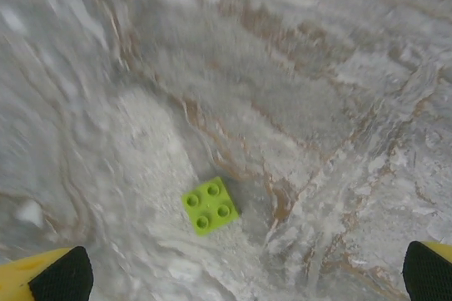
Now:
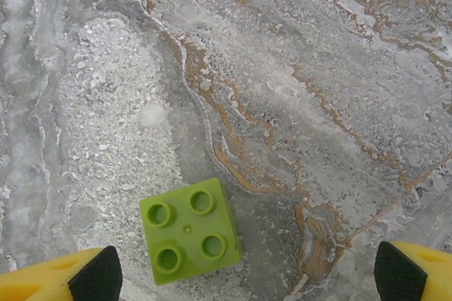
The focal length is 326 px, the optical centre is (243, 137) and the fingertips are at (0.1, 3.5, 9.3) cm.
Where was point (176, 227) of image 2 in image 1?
[202, 206]
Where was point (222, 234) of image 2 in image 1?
[227, 204]
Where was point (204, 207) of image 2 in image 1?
[215, 193]
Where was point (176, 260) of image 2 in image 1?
[206, 223]
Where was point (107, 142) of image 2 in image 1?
[151, 167]
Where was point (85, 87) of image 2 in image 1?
[130, 137]
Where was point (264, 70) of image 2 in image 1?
[234, 107]
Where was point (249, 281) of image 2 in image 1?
[247, 228]
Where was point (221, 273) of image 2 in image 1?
[231, 227]
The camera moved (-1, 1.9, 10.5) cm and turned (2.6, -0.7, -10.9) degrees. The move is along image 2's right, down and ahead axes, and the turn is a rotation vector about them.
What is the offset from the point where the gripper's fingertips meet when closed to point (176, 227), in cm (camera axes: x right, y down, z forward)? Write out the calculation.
Same point in image 1: (202, 206)
Lens distortion: small, but the point shifts too little to triangulate reliably
Depth ≈ 11.8 cm
Right of the camera = (x - centre x) * depth / focal length = (176 - 243) * 11.8 / 326 = -2.4 cm
Down from the camera = (y - centre y) * depth / focal length = (227 - 137) * 11.8 / 326 = 3.3 cm
Offset = (right, down, depth) - fingertips = (-2.4, 3.3, 11.8) - (0.1, 3.5, 9.3) = (-2.5, -0.2, 2.5) cm
Would the fingertips close on that exact spot? no
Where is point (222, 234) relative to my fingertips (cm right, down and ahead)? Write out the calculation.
Same point in image 1: (227, 204)
Lens distortion: small
Corrected for the turn = (227, 204) rotated by (-2.6, 0.7, 10.9) degrees = (217, 216)
Parallax in y = 216 - 234 = -18 px
Pixels from centre = 216 - 137 = 79 px
Depth = (focal length * move down - pixels from centre * move ahead) / parallax = (326 * 1.9 - 79 * 10.5) / (-18) = (619.4 - 829.5) / (-18) = -210.1 / (-18) = 11.7 cm
Right of the camera = (x - centre x) * depth / focal length = (222 - 243) * 11.7 / 326 = -0.8 cm
Down from the camera = (y - centre y) * depth / focal length = (234 - 137) * 11.7 / 326 = 3.5 cm
Offset = (right, down, depth) - fingertips = (-0.8, 3.5, 11.7) - (0.1, 3.5, 9.3) = (-0.9, 0.0, 2.4) cm
Would the fingertips close on that exact spot? no
